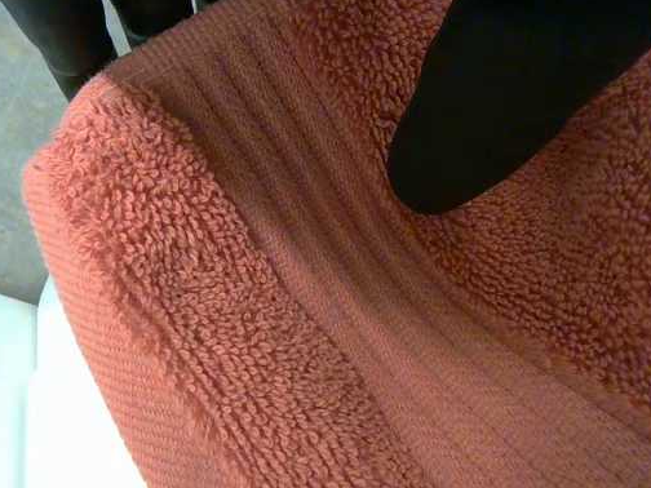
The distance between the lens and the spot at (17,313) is 54.8 cm.
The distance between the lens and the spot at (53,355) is 44.7 cm.
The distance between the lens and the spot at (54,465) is 33.7 cm.
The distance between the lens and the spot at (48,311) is 52.8 cm.
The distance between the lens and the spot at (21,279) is 58.2 cm.
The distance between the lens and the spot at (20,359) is 48.0 cm.
